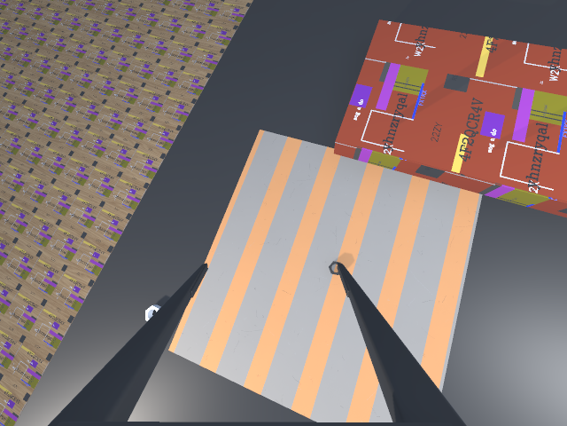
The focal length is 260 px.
distance camera the point at 513,280
Measure in inches. Number only.
=> 9.6
How far into the scene is the point at 438,41, counting from the camera in inches? Number only.
=> 11.4
Which one is deeper in the image, the nut near 330,268 or the point at 280,2?
=> point at 280,2
Now find how far the nut near 330,268 is from the book near 463,114. Measure in inches. Number only.
=> 8.2
Can you tell how far the book near 463,114 is from the camera in inches? Number only.
=> 10.4
Can you see whether the point at 297,52 or the point at 525,284 is farther from the camera?
=> point at 297,52
Order the point at 75,280 and the point at 398,274 by distance to the camera: which is closest?
=> point at 398,274
